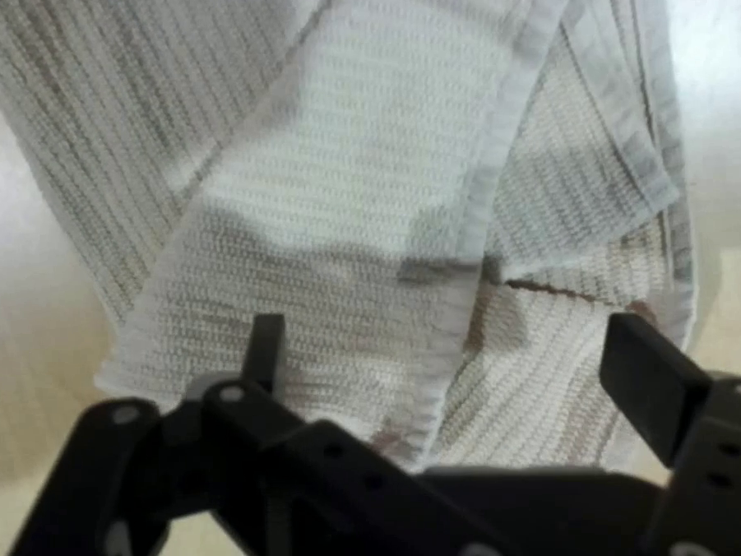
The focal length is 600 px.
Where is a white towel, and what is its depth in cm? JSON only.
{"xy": [355, 213], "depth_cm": 22.7}
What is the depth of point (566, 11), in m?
0.199
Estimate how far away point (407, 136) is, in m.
0.216
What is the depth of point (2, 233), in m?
0.240
